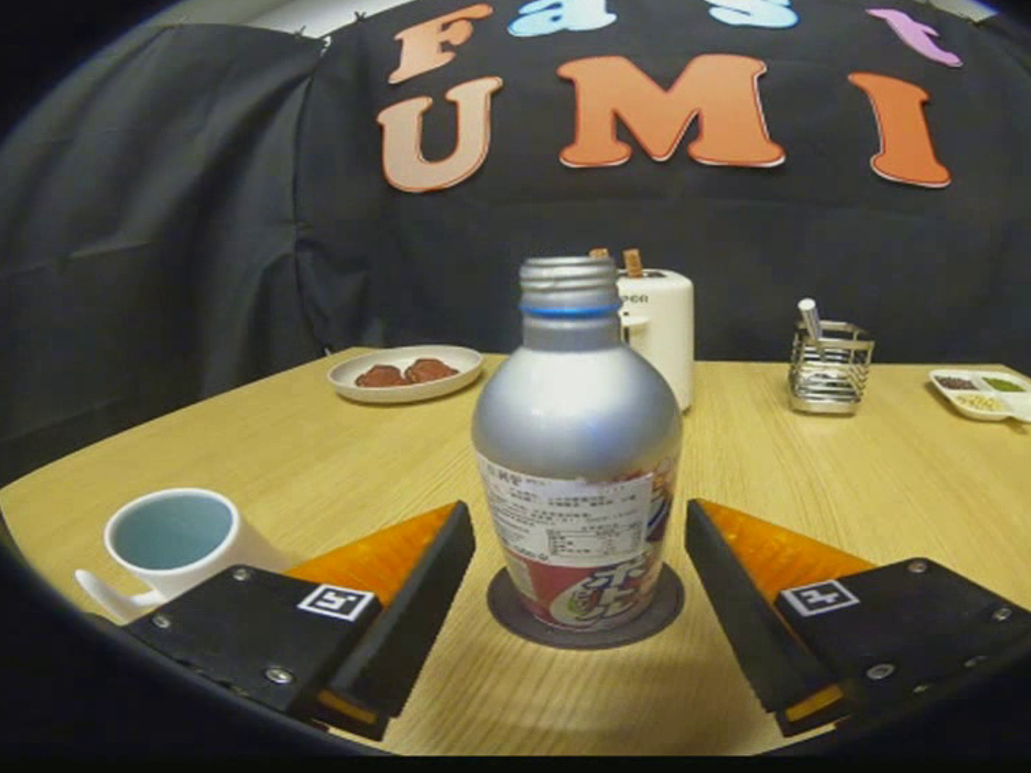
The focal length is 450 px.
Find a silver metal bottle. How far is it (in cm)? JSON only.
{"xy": [577, 449], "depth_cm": 12.6}
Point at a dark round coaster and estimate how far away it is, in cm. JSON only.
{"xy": [585, 638], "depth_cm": 16.1}
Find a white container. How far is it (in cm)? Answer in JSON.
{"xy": [660, 333], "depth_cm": 39.6}
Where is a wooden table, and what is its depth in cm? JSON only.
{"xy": [908, 490], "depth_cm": 24.7}
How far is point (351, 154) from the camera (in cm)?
81.9
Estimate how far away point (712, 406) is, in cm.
45.0
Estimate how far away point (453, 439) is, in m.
0.40
